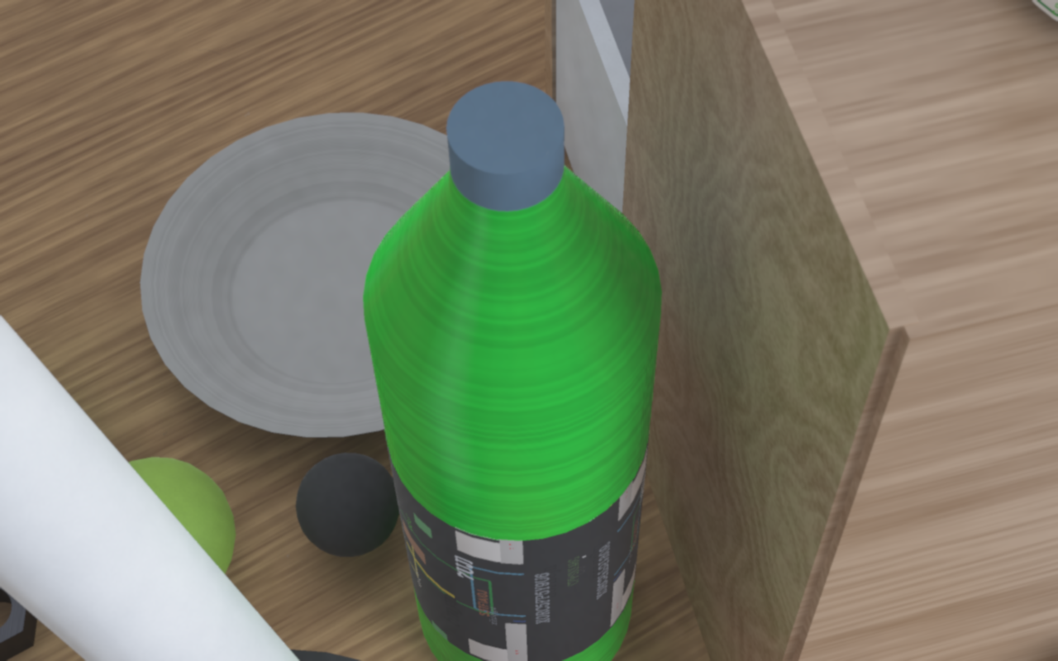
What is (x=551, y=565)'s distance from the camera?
1.826 feet

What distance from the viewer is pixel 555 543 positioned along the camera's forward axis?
1.779 ft

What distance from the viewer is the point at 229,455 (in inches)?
28.67

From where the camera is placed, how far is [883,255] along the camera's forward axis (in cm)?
38.5

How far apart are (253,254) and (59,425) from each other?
0.43 metres

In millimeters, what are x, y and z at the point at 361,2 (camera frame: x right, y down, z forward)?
(-86, -169, 864)

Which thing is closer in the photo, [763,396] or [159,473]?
[763,396]

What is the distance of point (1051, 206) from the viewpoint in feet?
1.29

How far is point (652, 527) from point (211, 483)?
18.4 cm

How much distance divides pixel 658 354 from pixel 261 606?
19.9cm

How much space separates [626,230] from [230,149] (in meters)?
0.35

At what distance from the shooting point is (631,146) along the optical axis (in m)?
0.60

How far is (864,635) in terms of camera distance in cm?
54.2

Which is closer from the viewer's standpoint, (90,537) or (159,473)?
(90,537)

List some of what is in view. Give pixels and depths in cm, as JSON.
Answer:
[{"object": "bottle", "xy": [516, 390], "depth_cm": 46.4}, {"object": "plate", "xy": [284, 268], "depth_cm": 77.4}]

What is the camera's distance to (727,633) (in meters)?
0.63

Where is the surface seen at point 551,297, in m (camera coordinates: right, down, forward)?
(0.006, -0.009, 0.452)
